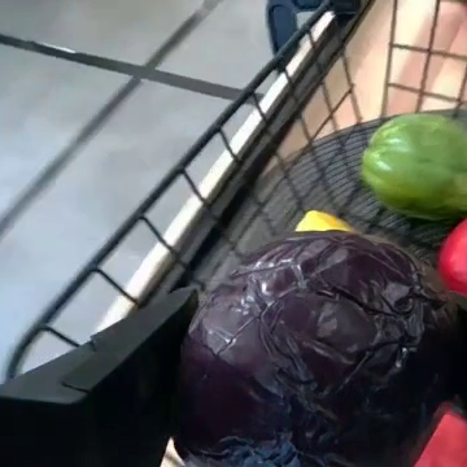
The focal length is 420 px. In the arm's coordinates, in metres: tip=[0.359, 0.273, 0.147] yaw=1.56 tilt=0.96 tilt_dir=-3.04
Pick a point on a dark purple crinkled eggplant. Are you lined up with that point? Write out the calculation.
Dark purple crinkled eggplant: at (315, 344)
Going straight down, the gripper lands at: (325, 310)
Offset right in the image ≈ 0.000 m
Offset up in the image ≈ -0.020 m
Image right, in the arm's axes = (cos(yaw), sin(yaw)) = (cos(1.56), sin(1.56)) = (0.011, 1.000)
Image up, in the arm's axes = (-sin(yaw), cos(yaw)) = (-1.000, 0.011)
Move = offset right * image right + offset up * image up = 0.000 * (0.011, 1.000) + (-0.020) * (-1.000, 0.011) = (0.020, 0.000) m
New position = tip + move = (0.359, 0.273) + (0.020, 0.000) = (0.379, 0.273) m
Length of the move = sqrt(0.020^2 + 0.000^2) = 0.02000 m
Lined up (within 0.02 m)? 0.02000 >= 0.02, so no
